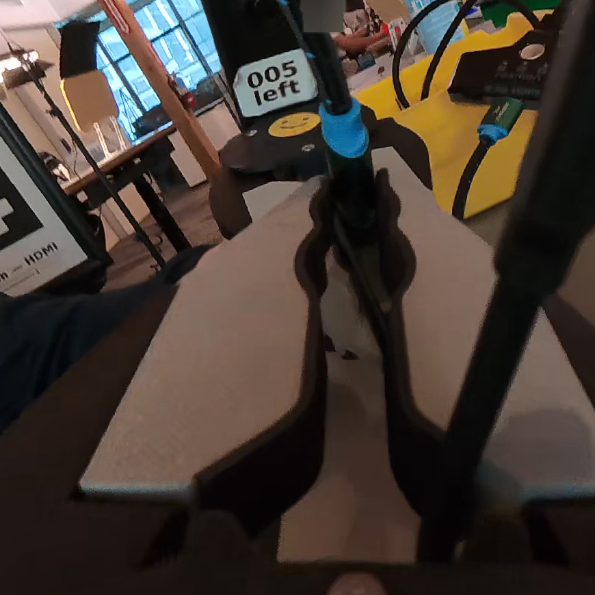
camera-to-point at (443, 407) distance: 7.4 centimeters.
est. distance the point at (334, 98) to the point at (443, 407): 7.2 centimeters.
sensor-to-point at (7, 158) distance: 75.5 centimeters.
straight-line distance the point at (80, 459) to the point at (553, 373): 6.3 centimeters.
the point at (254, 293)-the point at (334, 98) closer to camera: The point at (254, 293).
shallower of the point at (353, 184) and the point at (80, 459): The point at (80, 459).
